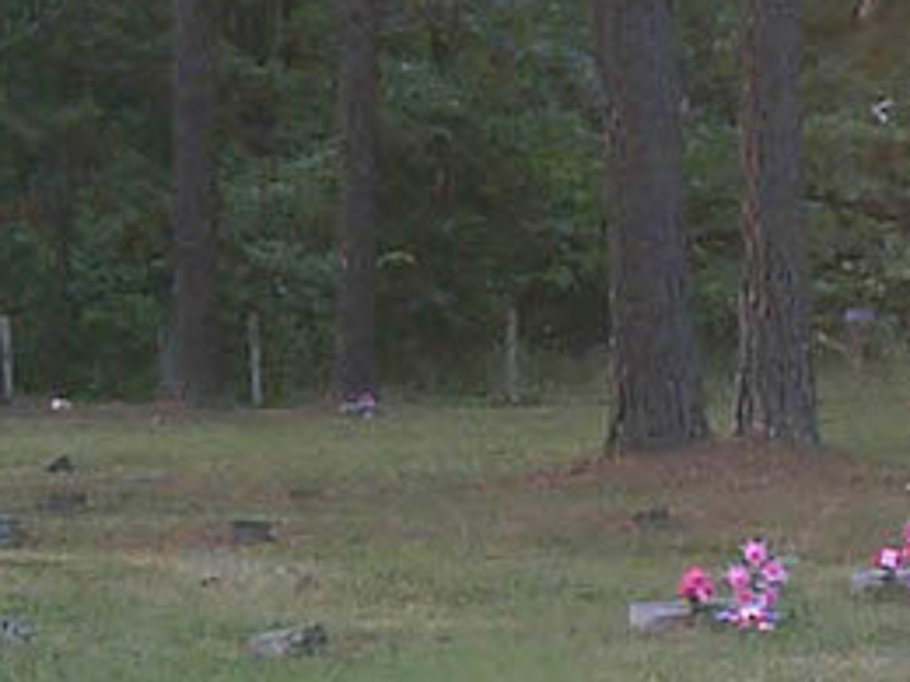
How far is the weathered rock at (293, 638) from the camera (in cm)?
1192.2
